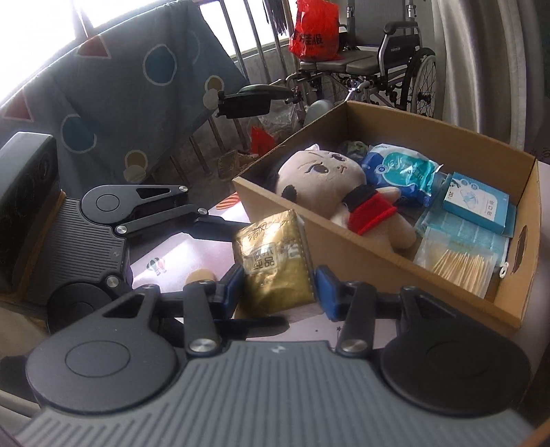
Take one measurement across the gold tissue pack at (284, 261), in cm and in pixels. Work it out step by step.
Real span ≈ 3.5 cm
Opposite edges: (243, 267), (309, 259)
Span in the image = √((309 - 243)² + (267 - 259)²) = 66 px
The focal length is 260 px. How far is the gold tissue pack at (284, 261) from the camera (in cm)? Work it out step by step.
Distance = focal length · real span / span in the image = 260 · 3.5 / 66 = 13.8 cm
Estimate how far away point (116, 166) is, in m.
1.16
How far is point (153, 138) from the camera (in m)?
1.24
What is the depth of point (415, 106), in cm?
109.7
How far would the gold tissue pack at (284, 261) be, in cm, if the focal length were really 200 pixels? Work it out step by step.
Distance = focal length · real span / span in the image = 200 · 3.5 / 66 = 10.6 cm
